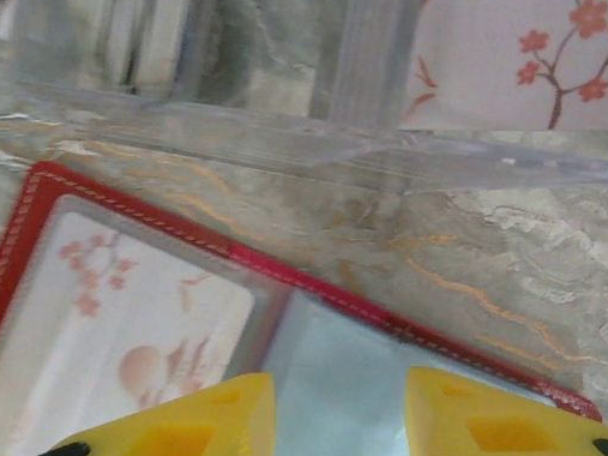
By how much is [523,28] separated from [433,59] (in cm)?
1.5

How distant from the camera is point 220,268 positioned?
124 mm

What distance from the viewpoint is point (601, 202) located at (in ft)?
0.37

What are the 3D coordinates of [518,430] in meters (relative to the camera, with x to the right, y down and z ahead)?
(0.033, 0.031, 0.070)

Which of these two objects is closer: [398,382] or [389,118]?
[389,118]

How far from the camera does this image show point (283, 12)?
121mm

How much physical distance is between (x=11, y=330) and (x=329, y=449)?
0.09 m

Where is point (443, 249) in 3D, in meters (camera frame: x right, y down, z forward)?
(0.036, 0.005, 0.119)

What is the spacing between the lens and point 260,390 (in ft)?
0.27

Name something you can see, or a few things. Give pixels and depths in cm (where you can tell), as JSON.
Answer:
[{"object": "pocketed card", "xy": [131, 324], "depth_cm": 12.4}, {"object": "clear plastic box", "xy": [345, 148]}, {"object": "pale grey-blue pocket", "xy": [345, 360], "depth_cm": 10.6}, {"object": "blossom card", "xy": [549, 35], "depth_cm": 6.1}]

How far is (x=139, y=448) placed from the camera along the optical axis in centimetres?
7.0

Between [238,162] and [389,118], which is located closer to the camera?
[389,118]

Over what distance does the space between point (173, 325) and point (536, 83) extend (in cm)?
10.0

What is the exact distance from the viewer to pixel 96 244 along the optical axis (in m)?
0.13

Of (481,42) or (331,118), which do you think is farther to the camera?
(331,118)

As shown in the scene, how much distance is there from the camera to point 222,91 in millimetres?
124

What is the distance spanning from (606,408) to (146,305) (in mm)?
121

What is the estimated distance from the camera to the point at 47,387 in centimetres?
12.6
